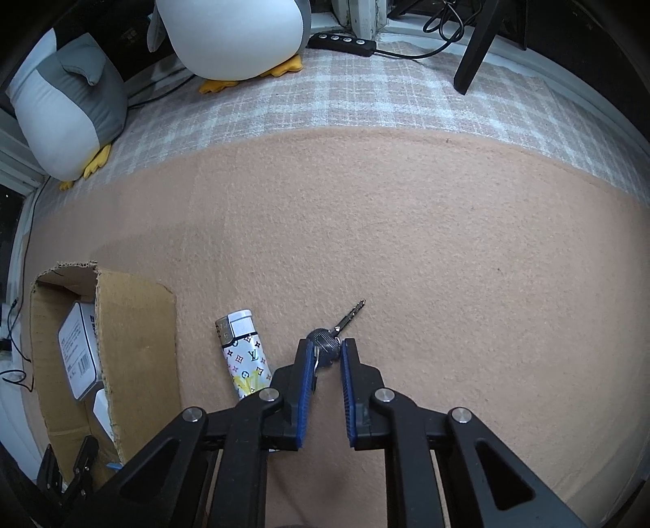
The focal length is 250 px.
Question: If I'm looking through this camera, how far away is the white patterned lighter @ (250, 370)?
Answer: It's roughly 0.121 metres from the lens.

